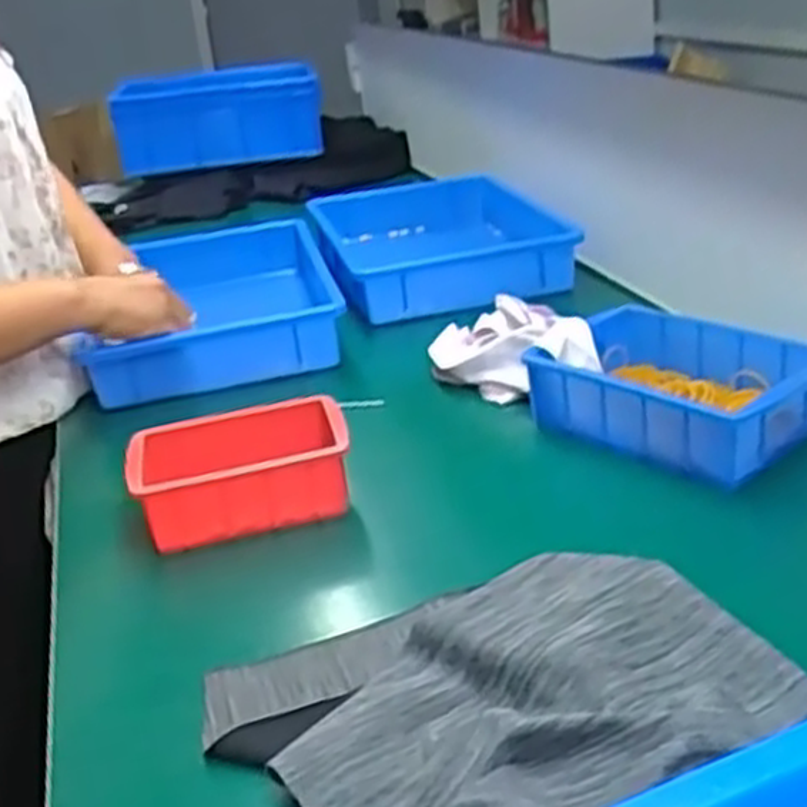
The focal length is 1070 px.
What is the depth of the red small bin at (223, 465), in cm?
76.1
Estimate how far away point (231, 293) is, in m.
1.09
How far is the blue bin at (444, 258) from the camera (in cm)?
124.5
